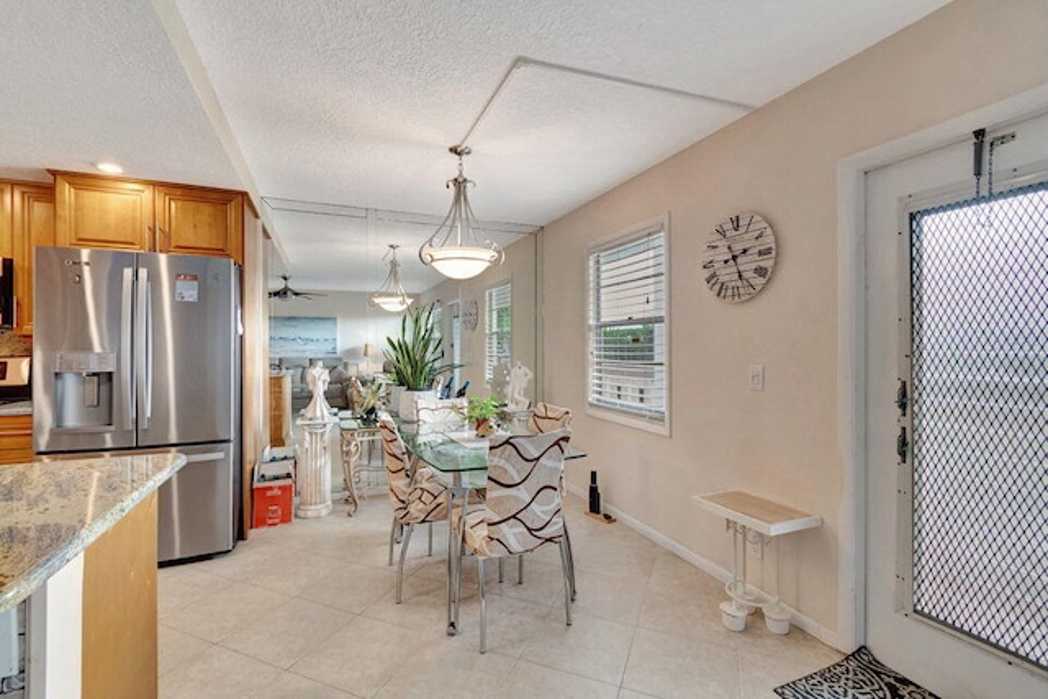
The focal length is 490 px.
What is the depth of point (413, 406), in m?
3.525
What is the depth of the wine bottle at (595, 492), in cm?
382.4
